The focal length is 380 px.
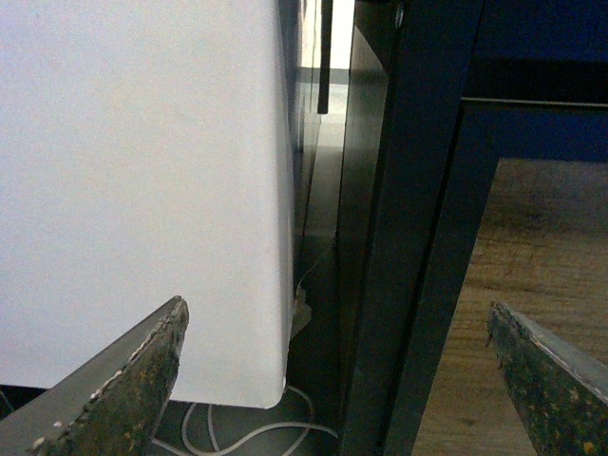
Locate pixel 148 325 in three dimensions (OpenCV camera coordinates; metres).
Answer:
(-0.034, 0.021, 0.084)

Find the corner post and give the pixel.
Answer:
(418, 237)

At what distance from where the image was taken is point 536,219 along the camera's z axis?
0.798 feet

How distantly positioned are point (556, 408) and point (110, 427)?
0.285 ft

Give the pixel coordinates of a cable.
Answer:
[249,436]

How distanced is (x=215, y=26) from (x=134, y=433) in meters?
0.180

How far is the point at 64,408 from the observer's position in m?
0.062

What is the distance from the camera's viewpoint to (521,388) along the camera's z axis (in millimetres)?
86

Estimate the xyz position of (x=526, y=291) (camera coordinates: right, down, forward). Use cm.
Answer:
(16.3, 4.3, 27.4)

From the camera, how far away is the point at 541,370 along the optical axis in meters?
0.080

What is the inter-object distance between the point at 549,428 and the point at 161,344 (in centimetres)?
8.5

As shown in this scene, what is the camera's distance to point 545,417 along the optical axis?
7.9cm

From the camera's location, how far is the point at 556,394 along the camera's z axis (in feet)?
0.251

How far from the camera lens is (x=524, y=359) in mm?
85

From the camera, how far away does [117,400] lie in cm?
6.9
